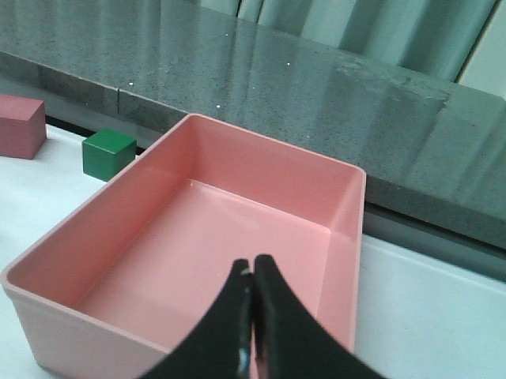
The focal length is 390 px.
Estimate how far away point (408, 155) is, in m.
0.556
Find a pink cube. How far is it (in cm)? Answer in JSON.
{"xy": [21, 114], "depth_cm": 49.3}
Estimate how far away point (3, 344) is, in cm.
31.1
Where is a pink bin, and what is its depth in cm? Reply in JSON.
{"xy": [113, 287], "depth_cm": 37.3}
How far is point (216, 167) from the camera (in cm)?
52.3
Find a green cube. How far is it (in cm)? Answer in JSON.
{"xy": [107, 150], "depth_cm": 48.3}
